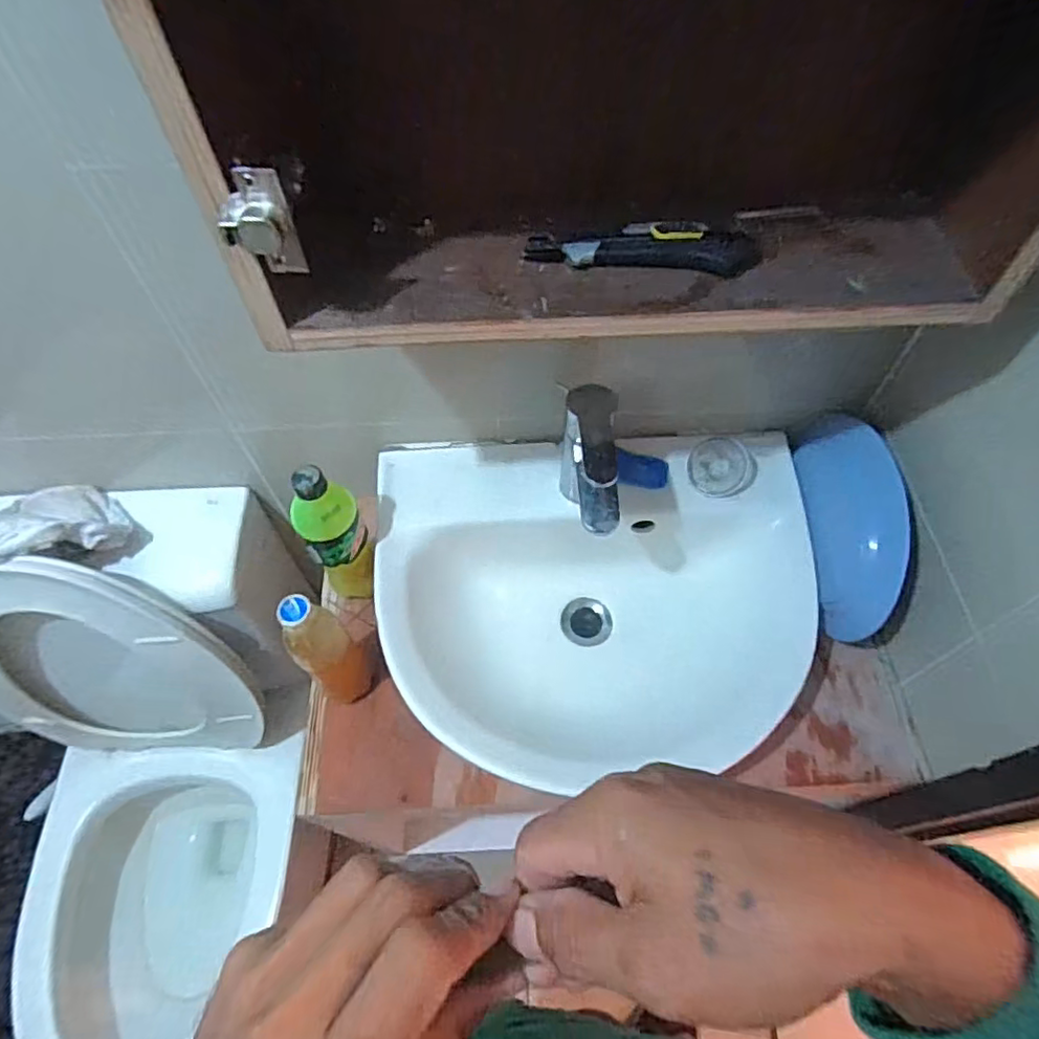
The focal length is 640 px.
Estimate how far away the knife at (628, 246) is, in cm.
44.0
